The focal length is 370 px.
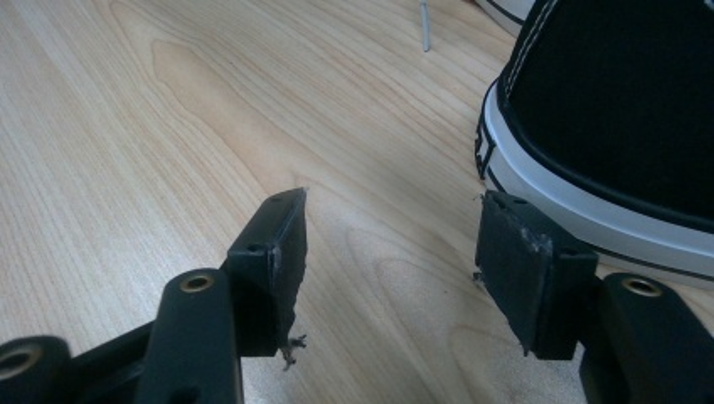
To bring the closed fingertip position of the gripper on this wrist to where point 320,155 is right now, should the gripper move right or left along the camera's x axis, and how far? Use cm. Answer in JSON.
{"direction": "left", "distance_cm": 2.3}

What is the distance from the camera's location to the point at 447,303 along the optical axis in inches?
4.28

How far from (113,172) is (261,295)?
11.8 cm

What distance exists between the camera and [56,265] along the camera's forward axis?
0.429 ft

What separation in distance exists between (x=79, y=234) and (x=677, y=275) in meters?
0.19

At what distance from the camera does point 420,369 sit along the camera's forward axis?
101 millimetres

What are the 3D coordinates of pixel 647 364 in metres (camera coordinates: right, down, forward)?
(0.038, 0.022, 0.048)

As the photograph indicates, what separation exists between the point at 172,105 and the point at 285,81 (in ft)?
0.17

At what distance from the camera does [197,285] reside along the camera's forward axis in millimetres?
67

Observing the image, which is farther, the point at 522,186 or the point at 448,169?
the point at 448,169

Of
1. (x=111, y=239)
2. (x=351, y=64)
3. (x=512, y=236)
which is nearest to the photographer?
(x=512, y=236)

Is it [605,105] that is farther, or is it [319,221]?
[319,221]

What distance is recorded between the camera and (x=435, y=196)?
5.03 inches

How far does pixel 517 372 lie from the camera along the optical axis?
0.10m

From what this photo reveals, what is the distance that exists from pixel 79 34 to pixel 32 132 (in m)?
0.07

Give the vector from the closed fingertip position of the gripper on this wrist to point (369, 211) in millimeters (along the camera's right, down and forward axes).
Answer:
(-4, -3, 15)

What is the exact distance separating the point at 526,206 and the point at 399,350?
0.05 metres

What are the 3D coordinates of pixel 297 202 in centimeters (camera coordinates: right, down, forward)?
(-1.5, 0.0, 9.2)

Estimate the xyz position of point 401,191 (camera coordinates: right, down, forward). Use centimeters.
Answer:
(1.6, -0.4, 13.0)

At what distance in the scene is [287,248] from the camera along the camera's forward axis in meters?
0.08

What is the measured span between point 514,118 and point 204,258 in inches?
4.21

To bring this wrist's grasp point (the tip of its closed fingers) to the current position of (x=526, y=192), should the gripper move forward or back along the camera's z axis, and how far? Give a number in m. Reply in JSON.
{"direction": "back", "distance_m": 0.021}

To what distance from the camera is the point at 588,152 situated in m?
0.08

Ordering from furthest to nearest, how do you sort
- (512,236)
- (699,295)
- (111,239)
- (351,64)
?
(351,64) → (111,239) → (699,295) → (512,236)

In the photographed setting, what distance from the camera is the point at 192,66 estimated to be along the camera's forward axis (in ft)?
0.59

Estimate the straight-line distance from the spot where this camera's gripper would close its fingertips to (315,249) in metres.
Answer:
0.03

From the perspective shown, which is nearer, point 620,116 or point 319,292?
point 620,116
